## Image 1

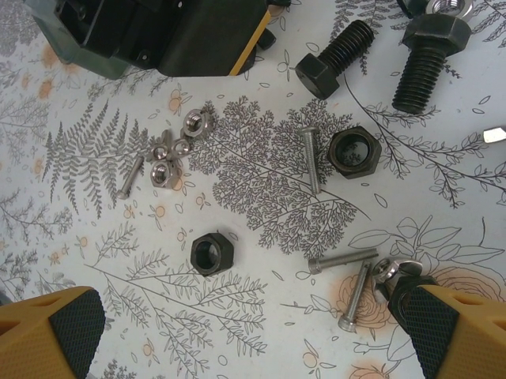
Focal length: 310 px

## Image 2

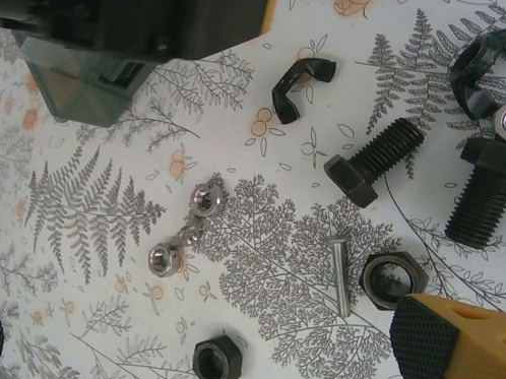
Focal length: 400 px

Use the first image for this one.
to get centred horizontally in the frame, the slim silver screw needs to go left.
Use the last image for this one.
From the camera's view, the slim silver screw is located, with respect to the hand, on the right.
